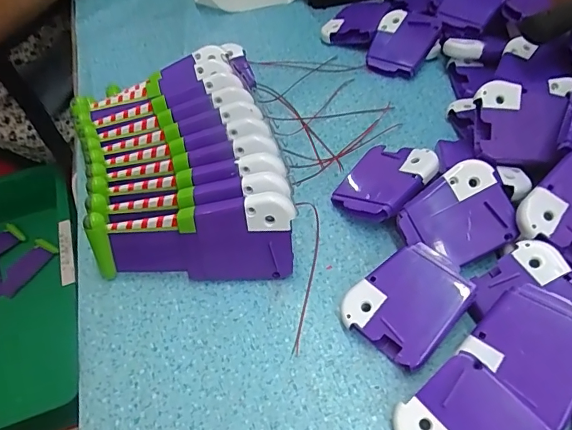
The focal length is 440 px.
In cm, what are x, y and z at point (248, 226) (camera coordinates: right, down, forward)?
(-2.1, 0.7, 24.6)

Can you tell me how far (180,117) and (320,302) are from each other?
154 mm

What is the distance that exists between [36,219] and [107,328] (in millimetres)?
556

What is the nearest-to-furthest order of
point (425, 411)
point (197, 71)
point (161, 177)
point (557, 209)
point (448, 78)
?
point (425, 411) → point (557, 209) → point (161, 177) → point (197, 71) → point (448, 78)

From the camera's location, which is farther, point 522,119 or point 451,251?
point 522,119

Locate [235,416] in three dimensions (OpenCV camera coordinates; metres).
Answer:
(-0.025, 0.101, 0.224)

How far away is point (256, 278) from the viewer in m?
0.266

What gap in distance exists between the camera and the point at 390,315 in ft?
0.767

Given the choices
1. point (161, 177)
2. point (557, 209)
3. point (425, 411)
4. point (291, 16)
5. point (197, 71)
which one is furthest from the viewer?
point (291, 16)

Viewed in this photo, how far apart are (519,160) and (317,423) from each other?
0.662 ft

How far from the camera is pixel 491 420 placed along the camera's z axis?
0.648 feet

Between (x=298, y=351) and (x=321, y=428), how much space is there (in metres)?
0.040

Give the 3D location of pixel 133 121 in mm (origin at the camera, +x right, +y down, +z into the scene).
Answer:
(-107, -66, 313)

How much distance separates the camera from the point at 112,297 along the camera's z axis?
267mm

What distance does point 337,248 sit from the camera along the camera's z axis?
0.919 ft

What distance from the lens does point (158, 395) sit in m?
0.231

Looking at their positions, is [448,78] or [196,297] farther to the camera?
[448,78]

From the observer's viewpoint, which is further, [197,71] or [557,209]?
[197,71]

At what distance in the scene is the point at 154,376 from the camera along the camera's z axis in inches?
9.35

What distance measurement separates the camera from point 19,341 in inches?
22.89

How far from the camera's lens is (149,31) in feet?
1.534

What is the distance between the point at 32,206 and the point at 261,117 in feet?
1.836

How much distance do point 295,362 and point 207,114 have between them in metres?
0.168
